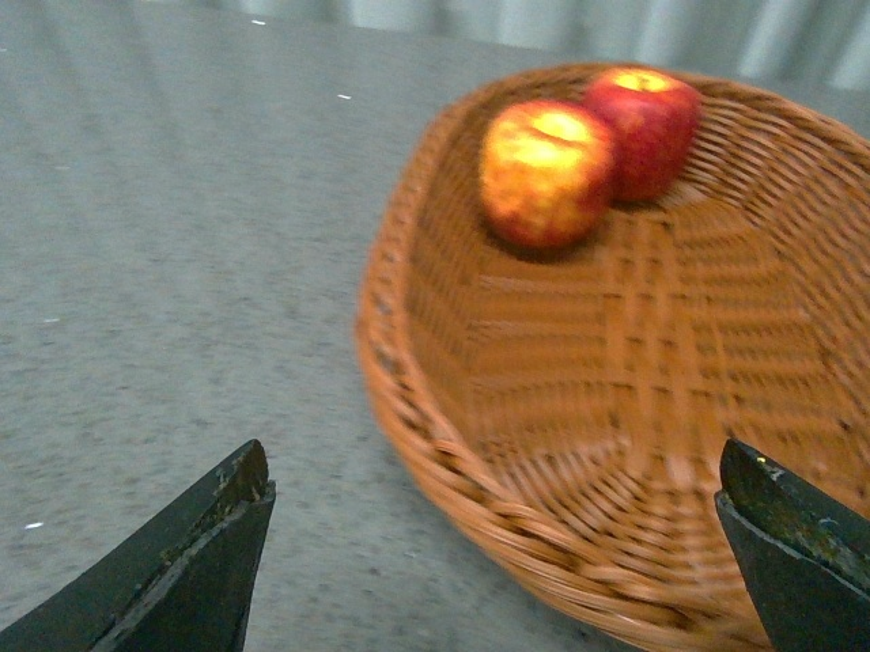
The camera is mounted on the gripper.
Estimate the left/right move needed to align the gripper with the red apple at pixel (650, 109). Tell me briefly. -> Roughly 0.106 m to the right.
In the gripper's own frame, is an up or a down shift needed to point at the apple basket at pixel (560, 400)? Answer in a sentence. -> Move down.
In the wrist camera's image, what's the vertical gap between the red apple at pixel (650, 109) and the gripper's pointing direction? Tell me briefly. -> 0.030 m up in the tool frame.
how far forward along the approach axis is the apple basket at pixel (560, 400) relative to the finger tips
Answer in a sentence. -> That'd be 0.106 m.
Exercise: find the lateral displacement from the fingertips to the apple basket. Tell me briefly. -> Something like 0.044 m to the right.
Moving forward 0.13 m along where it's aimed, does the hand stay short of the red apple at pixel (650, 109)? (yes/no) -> Yes
